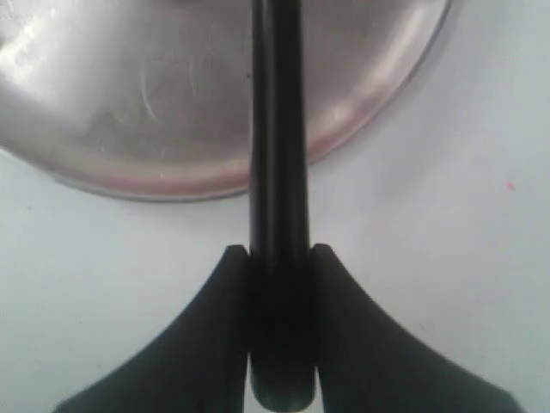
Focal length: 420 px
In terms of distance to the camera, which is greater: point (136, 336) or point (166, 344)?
point (136, 336)
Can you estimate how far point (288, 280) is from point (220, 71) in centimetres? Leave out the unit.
13.2
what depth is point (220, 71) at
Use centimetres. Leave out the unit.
20.4
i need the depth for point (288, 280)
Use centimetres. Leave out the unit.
10.0
